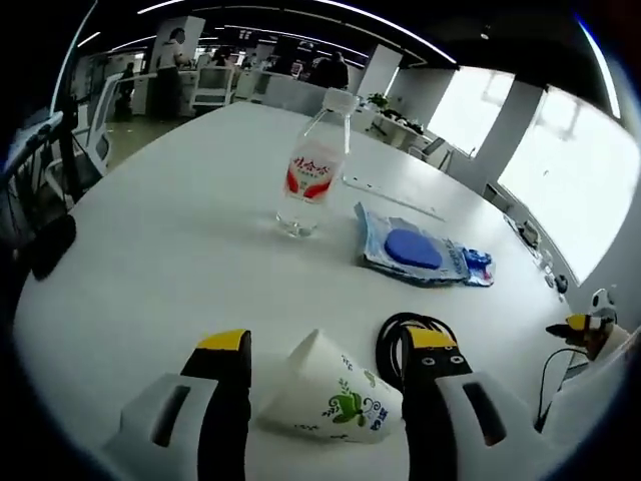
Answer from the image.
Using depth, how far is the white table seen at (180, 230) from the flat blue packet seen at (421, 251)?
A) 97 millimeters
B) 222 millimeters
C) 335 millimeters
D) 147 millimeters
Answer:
C
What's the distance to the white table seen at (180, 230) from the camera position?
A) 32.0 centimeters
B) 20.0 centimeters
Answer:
B
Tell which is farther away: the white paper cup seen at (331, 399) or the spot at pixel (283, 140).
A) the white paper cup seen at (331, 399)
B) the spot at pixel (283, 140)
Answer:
B
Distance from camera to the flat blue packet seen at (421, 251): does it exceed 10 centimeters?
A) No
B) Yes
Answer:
B
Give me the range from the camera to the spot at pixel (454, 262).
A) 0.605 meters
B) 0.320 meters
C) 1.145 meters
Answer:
B
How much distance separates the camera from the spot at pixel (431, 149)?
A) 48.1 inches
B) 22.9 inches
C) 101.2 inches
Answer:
C
